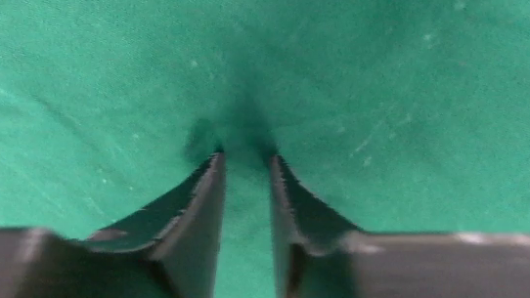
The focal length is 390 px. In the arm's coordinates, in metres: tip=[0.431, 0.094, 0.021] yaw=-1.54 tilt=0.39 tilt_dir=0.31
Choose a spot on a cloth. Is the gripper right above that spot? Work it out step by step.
Cloth: at (390, 18)
Spot straight below the gripper: (249, 158)
Error right in the image ≈ 0.045 m
Error up in the image ≈ 0.058 m
Image right, in the arm's axes = (cos(yaw), sin(yaw)) = (cos(-1.54), sin(-1.54)) = (0.031, -1.000)
Image up, in the arm's axes = (-sin(yaw), cos(yaw)) = (1.000, 0.031)
Move = error right × image right + error up × image up = 0.045 × (0.031, -1.000) + 0.058 × (1.000, 0.031) = (0.059, -0.043) m
Target = tip + move = (0.431, 0.094) + (0.059, -0.043) = (0.490, 0.051) m
Distance to move = √(0.059² + (-0.043)²) = 0.073 m
Lined up (within 0.02 m)? 0.073 ≥ 0.02, so no
